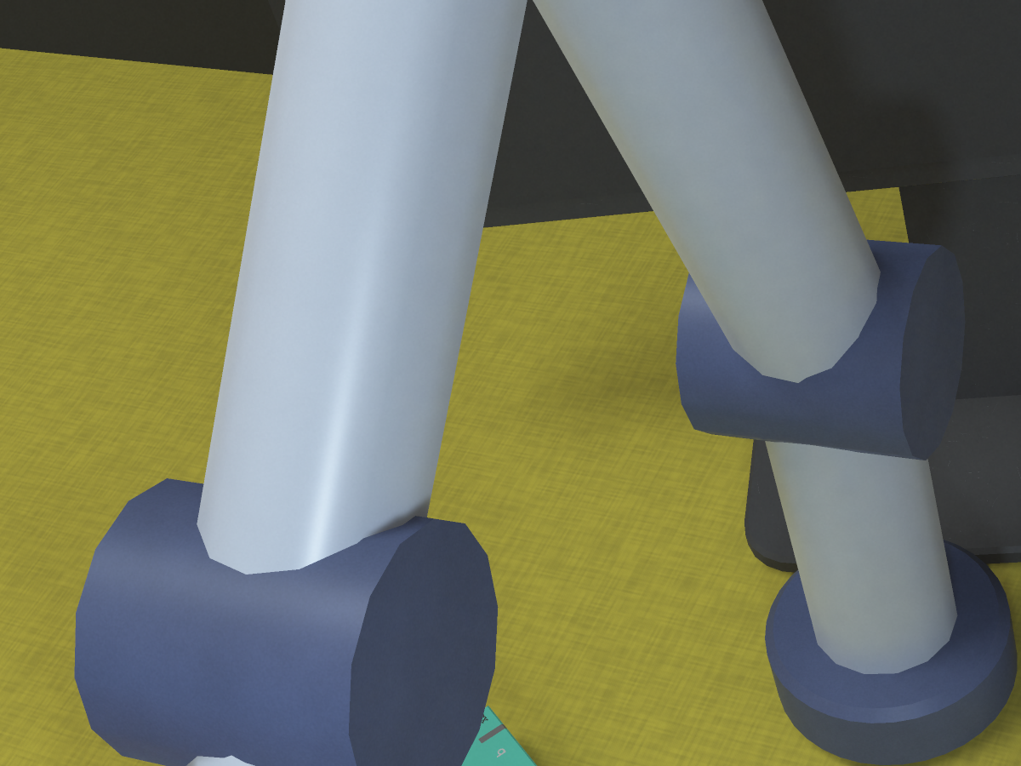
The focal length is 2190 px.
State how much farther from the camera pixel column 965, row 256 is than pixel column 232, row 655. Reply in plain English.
Approximately 398 millimeters.
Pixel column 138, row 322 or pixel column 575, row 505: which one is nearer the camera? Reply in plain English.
Pixel column 575, row 505 is the nearer one.
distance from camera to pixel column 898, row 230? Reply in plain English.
It's 1086 millimeters away.
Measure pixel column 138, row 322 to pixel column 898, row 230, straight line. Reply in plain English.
They're about 411 millimeters apart.
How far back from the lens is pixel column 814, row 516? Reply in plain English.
Pixel column 814, row 516 sits about 795 millimeters away.
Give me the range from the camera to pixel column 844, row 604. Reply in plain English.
It's about 825 millimeters away.
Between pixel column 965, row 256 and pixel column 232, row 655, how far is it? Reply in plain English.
488 millimeters
